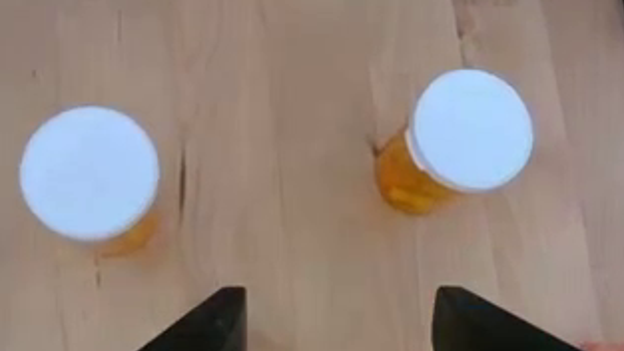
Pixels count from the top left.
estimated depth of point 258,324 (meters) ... 0.266
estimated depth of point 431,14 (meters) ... 0.329
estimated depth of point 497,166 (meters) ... 0.233
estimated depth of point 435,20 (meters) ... 0.328
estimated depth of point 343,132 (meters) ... 0.300
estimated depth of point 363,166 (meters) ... 0.297
